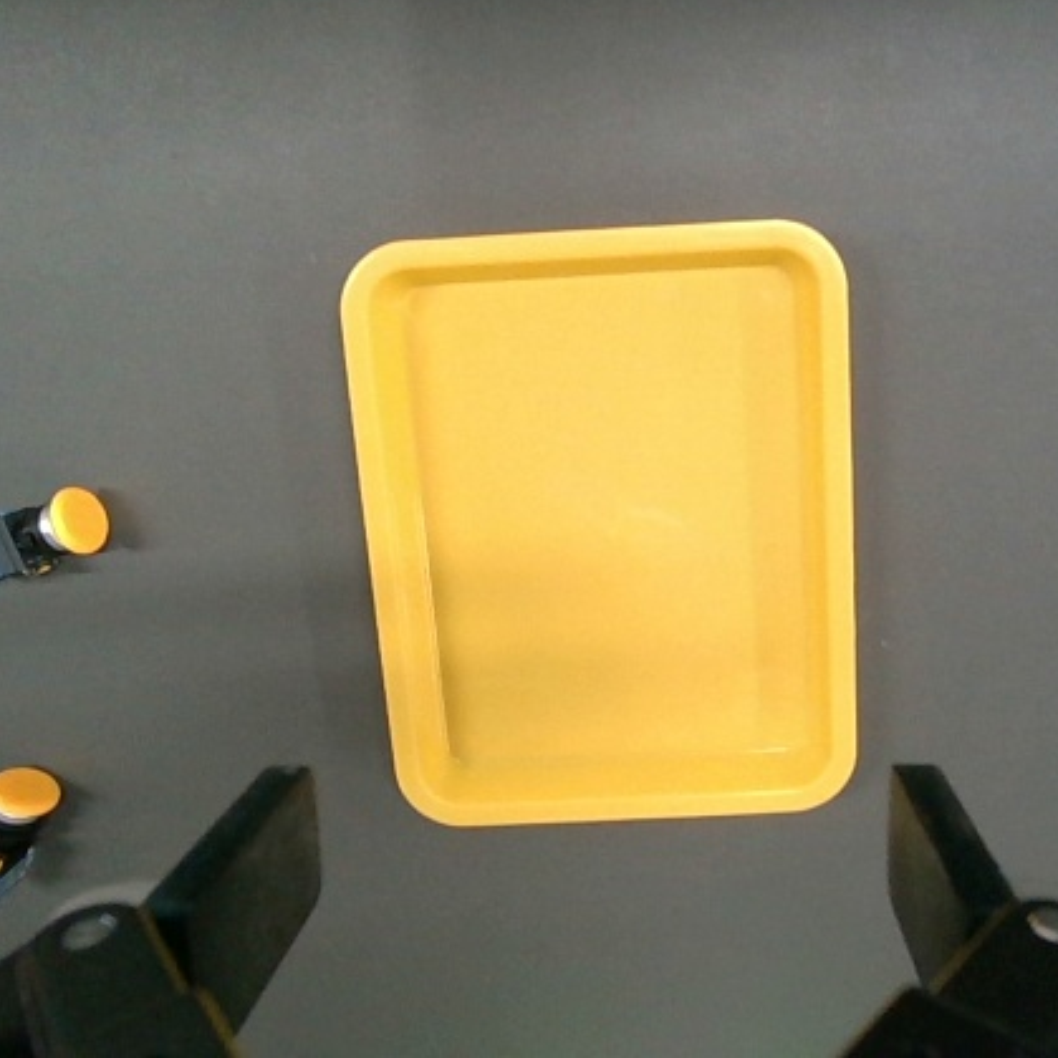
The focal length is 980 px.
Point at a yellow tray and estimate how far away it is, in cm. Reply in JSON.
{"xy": [377, 481], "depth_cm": 52.8}
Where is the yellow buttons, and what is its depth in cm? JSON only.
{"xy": [6, 809], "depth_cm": 57.1}
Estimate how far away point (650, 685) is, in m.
0.578
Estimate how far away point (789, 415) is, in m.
0.545
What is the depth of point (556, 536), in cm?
56.1
